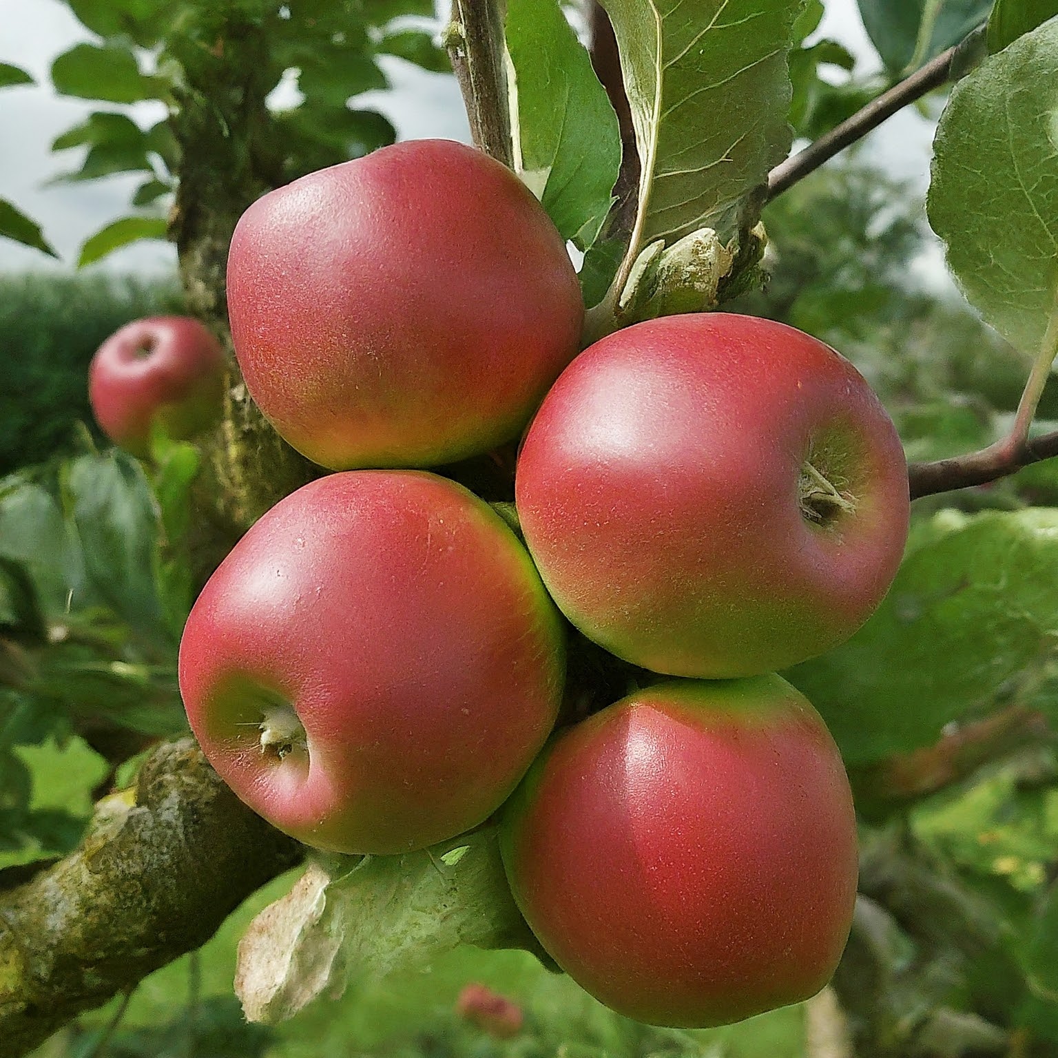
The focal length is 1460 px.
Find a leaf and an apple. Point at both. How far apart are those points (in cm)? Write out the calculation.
Leaf: at (375, 923), depth ≈ 28.8 cm
Apple: at (712, 496), depth ≈ 25.3 cm
Difference across the image ≈ 10.4 cm
Depth difference = 28.8 - 25.3 = 3.5 cm
Straight-line distance = sqrt(difference across the image^2 + depth difference^2) = sqrt(10.4^2 + 3.5^2) = 11.0 cm
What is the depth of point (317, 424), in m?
0.282
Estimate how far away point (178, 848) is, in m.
0.327
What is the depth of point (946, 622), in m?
0.370
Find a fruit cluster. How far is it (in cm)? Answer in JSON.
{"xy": [618, 541], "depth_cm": 25.9}
